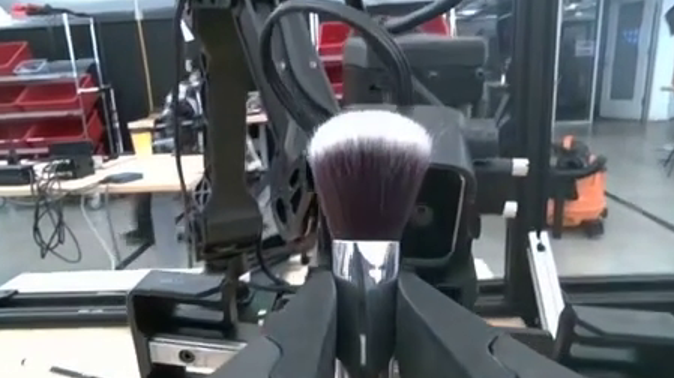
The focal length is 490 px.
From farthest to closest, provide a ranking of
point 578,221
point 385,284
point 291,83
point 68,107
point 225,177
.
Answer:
point 68,107 → point 578,221 → point 225,177 → point 291,83 → point 385,284

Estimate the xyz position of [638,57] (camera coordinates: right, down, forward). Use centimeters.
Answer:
(250.5, -108.8, 415.1)

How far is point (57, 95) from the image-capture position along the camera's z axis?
4015 millimetres

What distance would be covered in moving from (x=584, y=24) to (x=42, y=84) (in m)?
4.532

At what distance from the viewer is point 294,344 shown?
70 millimetres

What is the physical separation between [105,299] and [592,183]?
3.177 meters

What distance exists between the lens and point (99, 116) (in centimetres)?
428.0

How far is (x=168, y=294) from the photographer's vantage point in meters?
0.176

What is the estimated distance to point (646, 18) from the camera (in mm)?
4082

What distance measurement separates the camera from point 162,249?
2.257m

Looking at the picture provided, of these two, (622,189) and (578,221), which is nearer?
(578,221)

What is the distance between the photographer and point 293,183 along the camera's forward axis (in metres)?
0.288

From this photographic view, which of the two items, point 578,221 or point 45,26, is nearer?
point 578,221

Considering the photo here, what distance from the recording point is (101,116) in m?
4.281

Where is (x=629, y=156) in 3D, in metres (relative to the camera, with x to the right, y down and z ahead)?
(2.362, -0.257, 3.997)

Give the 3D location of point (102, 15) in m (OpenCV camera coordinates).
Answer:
(-2.012, -1.485, 4.167)

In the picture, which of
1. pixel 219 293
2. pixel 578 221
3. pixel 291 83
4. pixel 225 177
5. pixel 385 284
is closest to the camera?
pixel 385 284

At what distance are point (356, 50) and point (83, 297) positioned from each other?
592 mm

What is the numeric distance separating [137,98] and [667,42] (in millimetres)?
4475

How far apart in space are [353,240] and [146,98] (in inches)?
181.88

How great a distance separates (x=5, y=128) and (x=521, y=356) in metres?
4.907

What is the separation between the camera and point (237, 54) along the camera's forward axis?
47.0 centimetres
